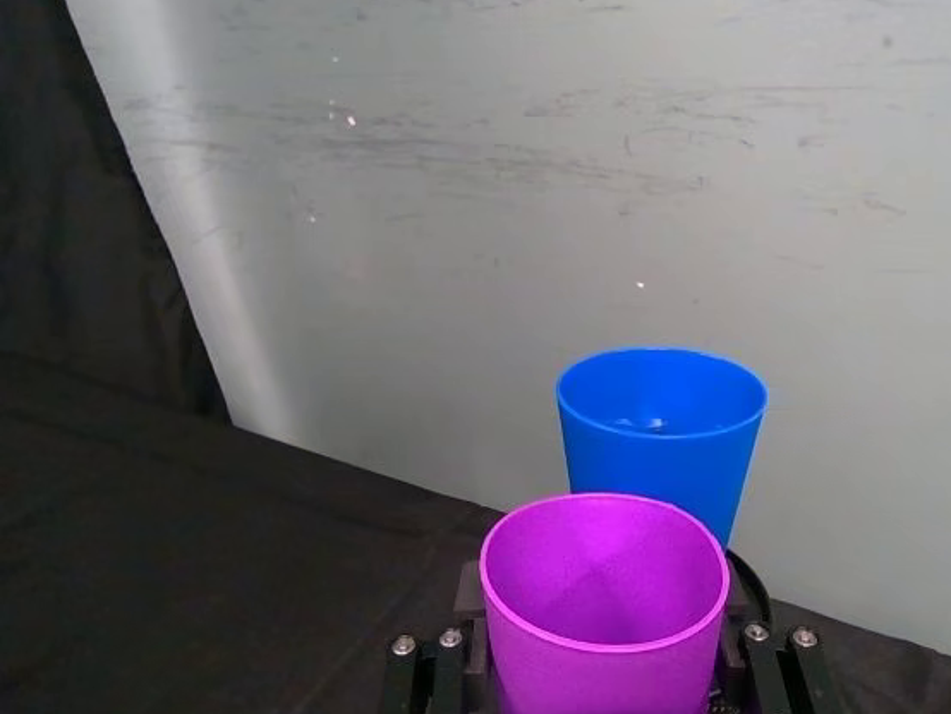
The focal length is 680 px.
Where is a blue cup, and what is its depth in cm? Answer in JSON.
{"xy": [630, 407], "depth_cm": 22.5}
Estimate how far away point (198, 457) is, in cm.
49.0
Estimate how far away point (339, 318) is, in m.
0.855
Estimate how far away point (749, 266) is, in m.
0.587
